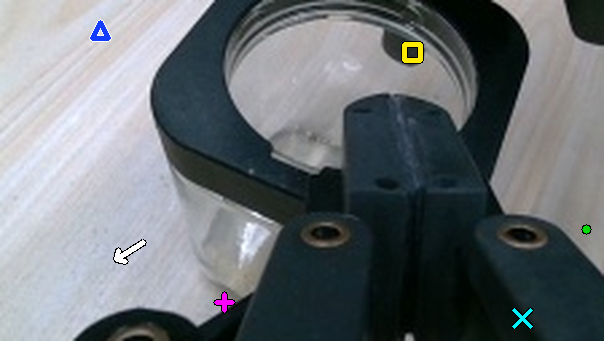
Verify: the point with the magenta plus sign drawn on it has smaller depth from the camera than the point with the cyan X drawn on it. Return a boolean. false
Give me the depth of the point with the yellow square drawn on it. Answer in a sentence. The z-distance from the camera to the point with the yellow square drawn on it is 5.8 inches.
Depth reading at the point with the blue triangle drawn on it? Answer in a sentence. The distance between the lens and the point with the blue triangle drawn on it is 9.6 inches.
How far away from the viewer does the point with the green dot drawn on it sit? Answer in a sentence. Measured from the camera, the point with the green dot drawn on it is 8.0 inches away.
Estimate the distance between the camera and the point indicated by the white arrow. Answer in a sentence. The estimated depth of the point indicated by the white arrow from the camera is 7.6 inches.
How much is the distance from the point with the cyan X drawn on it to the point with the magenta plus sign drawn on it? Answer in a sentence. The direct distance between the point with the cyan X drawn on it and the point with the magenta plus sign drawn on it works out to 5.3 inches.
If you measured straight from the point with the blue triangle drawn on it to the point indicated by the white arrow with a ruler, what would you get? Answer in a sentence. Straight-line distance, the point with the blue triangle drawn on it to the point indicated by the white arrow: 4.0 inches.
